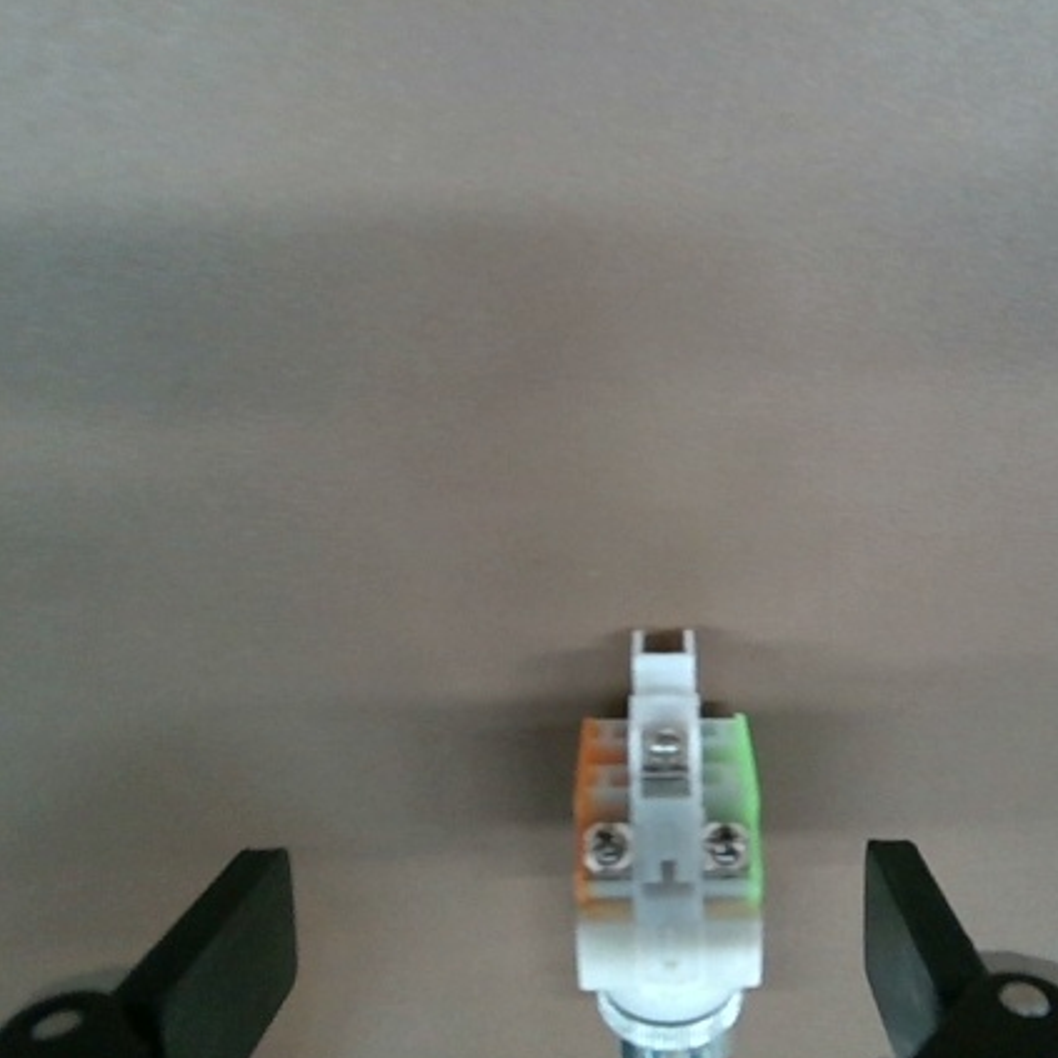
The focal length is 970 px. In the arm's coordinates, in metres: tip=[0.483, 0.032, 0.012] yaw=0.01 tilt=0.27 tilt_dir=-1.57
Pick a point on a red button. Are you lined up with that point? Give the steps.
Red button: at (666, 876)
Spot straight below the gripper: (585, 867)
Gap right in the picture ≈ 0.013 m
Gap up in the picture ≈ 0.008 m
Picture right, in the arm's axes = (cos(yaw), sin(yaw)) = (cos(0.01), sin(0.01)) = (1.000, 0.010)
Picture up, in the arm's axes = (-sin(yaw), cos(yaw)) = (-0.010, 1.000)
Move = gap right × picture right + gap up × picture up = 0.013 × (1.000, 0.010) + 0.008 × (-0.010, 1.000) = (0.013, 0.008) m
Goal = tip + move = (0.483, 0.032) + (0.013, 0.008) = (0.496, 0.040) m
Length of the move = √(0.013² + 0.008²) = 0.015 m
Lined up (within 0.02 m)? 0.015 < 0.02, so yes
